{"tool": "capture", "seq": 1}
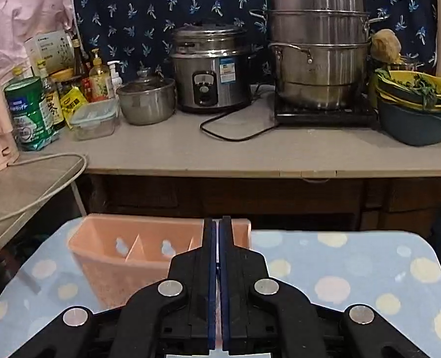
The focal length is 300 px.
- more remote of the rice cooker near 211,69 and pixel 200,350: The rice cooker near 211,69.
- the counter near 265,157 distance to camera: 65.2 centimeters.
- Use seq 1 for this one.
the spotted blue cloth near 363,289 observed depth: 36.1 centimeters.
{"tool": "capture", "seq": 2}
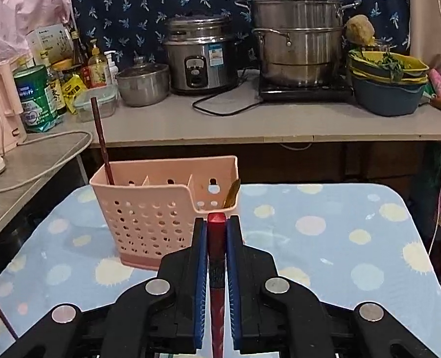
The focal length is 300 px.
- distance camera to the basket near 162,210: 36.3 centimeters.
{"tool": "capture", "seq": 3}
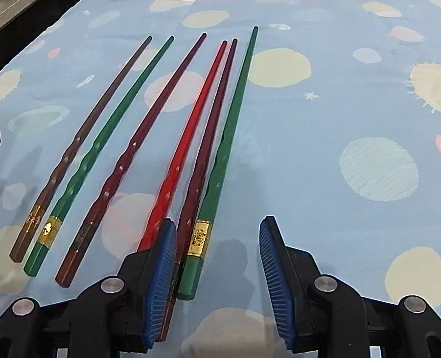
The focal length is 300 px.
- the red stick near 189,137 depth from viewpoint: 19.0 centimeters.
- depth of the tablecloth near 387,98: 18.8 centimeters.
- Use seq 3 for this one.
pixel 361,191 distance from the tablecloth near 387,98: 8.5 centimeters.
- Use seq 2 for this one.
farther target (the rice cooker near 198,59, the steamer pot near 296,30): The rice cooker.
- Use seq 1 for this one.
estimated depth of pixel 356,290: 36.4 centimeters.
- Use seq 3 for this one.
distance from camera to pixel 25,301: 6.7 centimeters.
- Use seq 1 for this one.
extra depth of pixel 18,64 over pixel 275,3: 17.1 centimeters.
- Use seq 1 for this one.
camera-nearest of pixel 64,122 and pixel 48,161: Pixel 48,161.
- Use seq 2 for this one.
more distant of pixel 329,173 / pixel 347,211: Pixel 329,173.
